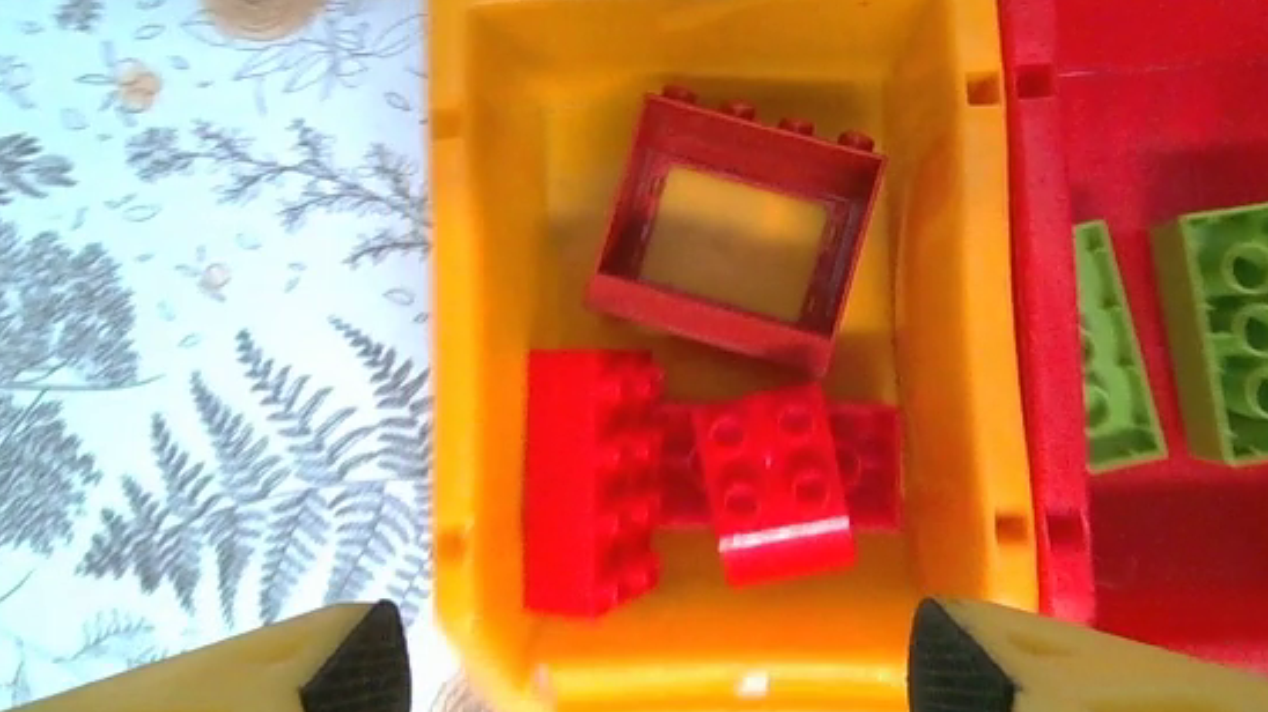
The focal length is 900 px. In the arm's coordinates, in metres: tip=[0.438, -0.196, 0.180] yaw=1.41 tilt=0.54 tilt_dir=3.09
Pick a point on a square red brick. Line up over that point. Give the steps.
Square red brick: at (778, 488)
Going straight down, the gripper lands at: (689, 493)
Error right in the picture ≈ 0.022 m
Error up in the picture ≈ 0.003 m
Picture right, in the arm's axes = (cos(yaw), sin(yaw)) = (cos(1.41), sin(1.41)) = (0.160, 0.987)
Picture up, in the arm's axes = (-sin(yaw), cos(yaw)) = (-0.987, 0.160)
Move = error right × picture right + error up × picture up = 0.022 × (0.160, 0.987) + 0.003 × (-0.987, 0.160) = (0.001, 0.022) m
Goal = tip + move = (0.438, -0.196) + (0.001, 0.022) = (0.439, -0.174) m
Distance to move = √(0.001² + 0.022²) = 0.022 m
Lined up before the move (within 0.02 m)? 0.022 ≥ 0.02, so no
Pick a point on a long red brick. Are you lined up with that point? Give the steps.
Long red brick: at (598, 479)
Going straight down, the gripper lands at: (689, 493)
Error right in the picture ≈ -0.021 m
Error up in the picture ≈ 0.006 m
Picture right, in the arm's axes = (cos(yaw), sin(yaw)) = (cos(1.41), sin(1.41)) = (0.160, 0.987)
Picture up, in the arm's axes = (-sin(yaw), cos(yaw)) = (-0.987, 0.160)
Move = error right × picture right + error up × picture up = -0.021 × (0.160, 0.987) + 0.006 × (-0.987, 0.160) = (-0.009, -0.020) m
Goal = tip + move = (0.438, -0.196) + (-0.009, -0.020) = (0.429, -0.216) m
Distance to move = √((-0.009)² + (-0.020)²) = 0.022 m
Lined up (within 0.02 m)? 0.022 ≥ 0.02, so no
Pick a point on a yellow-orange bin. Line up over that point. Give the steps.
Yellow-orange bin: at (480, 267)
Going straight down, the gripper lands at: (689, 493)
Error right in the picture ≈ -0.042 m
Error up in the picture ≈ 0.053 m
Picture right, in the arm's axes = (cos(yaw), sin(yaw)) = (cos(1.41), sin(1.41)) = (0.160, 0.987)
Picture up, in the arm's axes = (-sin(yaw), cos(yaw)) = (-0.987, 0.160)
Move = error right × picture right + error up × picture up = -0.042 × (0.160, 0.987) + 0.053 × (-0.987, 0.160) = (-0.059, -0.033) m
Goal = tip + move = (0.438, -0.196) + (-0.059, -0.033) = (0.379, -0.229) m
Distance to move = √((-0.059)² + (-0.033)²) = 0.068 m
Lined up before the move (within 0.02 m)? 0.068 ≥ 0.02, so no
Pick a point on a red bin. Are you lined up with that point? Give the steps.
Red bin: at (1190, 35)
Going straight down, the gripper lands at: (689, 493)
Error right in the picture ≈ 0.130 m
Error up in the picture ≈ 0.113 m
Picture right, in the arm's axes = (cos(yaw), sin(yaw)) = (cos(1.41), sin(1.41)) = (0.160, 0.987)
Picture up, in the arm's axes = (-sin(yaw), cos(yaw)) = (-0.987, 0.160)
Move = error right × picture right + error up × picture up = 0.130 × (0.160, 0.987) + 0.113 × (-0.987, 0.160) = (-0.091, 0.146) m
Goal = tip + move = (0.438, -0.196) + (-0.091, 0.146) = (0.347, -0.050) m
Distance to move = √((-0.091)² + 0.146²) = 0.172 m
Lined up (within 0.02 m)? 0.172 ≥ 0.02, so no
